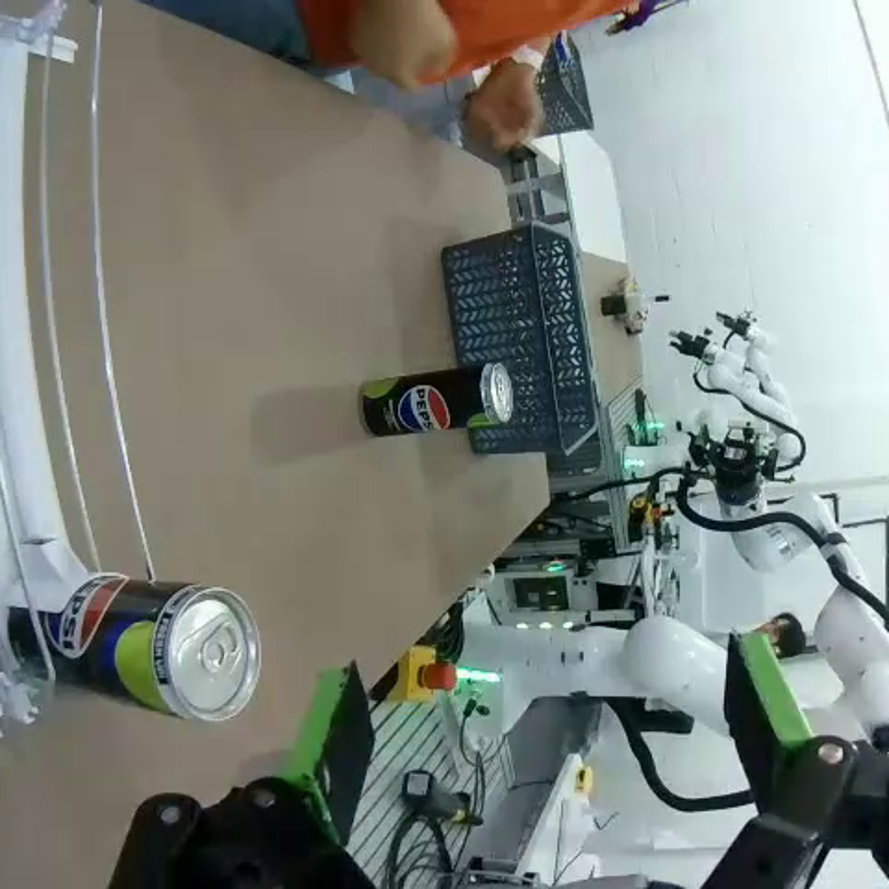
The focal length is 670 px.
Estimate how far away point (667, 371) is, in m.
4.099
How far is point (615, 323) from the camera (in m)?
2.740
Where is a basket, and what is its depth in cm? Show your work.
Position in the image: (513, 295)
Edges: (504, 233), (538, 450)
Size in the image = √((538 - 504)² + (450 - 233)²) = 220 px
Real size ≈ 27.2 cm
Distance from the camera = focal length × real size / size in the image = 670 × 27.2 / 220 = 82.8 cm
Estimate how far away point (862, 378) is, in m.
3.693
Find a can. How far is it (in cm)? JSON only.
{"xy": [169, 647], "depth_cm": 22.1}
